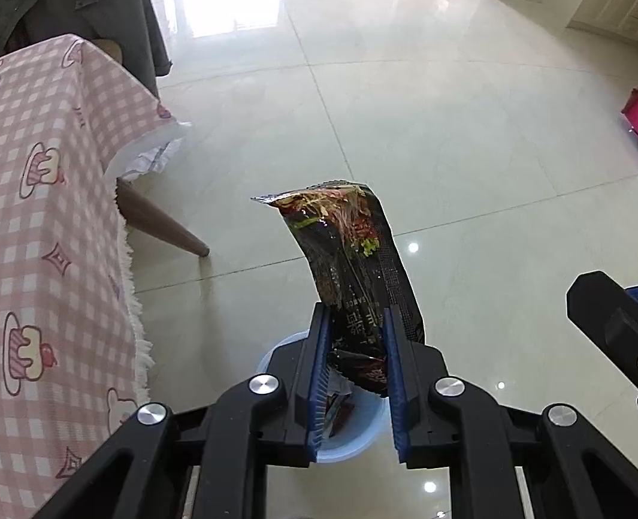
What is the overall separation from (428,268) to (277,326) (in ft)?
1.458

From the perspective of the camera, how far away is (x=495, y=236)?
3.528 ft

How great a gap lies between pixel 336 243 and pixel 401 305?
3.2 centimetres

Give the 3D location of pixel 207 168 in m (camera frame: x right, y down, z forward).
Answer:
(-0.345, -0.272, 1.073)

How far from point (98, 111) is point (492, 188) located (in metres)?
1.172

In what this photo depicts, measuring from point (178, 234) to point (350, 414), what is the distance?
0.548m

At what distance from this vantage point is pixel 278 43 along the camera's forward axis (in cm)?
135.8

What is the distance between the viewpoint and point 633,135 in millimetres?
1436

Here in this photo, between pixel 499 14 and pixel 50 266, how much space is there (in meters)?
2.546

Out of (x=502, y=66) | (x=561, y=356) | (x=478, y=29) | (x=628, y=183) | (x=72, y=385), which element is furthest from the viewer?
(x=478, y=29)

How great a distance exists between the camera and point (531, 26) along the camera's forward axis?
5.789 ft

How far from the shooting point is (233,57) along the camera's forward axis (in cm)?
129.6

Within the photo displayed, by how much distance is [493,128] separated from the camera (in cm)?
128.0

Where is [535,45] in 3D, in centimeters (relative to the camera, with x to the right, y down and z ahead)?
(127.9, -126.6, 165.4)

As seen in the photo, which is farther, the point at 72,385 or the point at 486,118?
the point at 486,118

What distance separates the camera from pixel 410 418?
0.228ft

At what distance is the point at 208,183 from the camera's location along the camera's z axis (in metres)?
1.053

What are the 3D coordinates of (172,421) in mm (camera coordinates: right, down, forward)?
(-32, 35, 71)

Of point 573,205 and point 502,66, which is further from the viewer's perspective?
point 502,66

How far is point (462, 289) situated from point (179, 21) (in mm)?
1656

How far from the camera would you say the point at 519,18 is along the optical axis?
5.837 ft

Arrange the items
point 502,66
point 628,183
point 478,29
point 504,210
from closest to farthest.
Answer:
1. point 504,210
2. point 628,183
3. point 502,66
4. point 478,29

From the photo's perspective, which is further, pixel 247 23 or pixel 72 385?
pixel 247 23
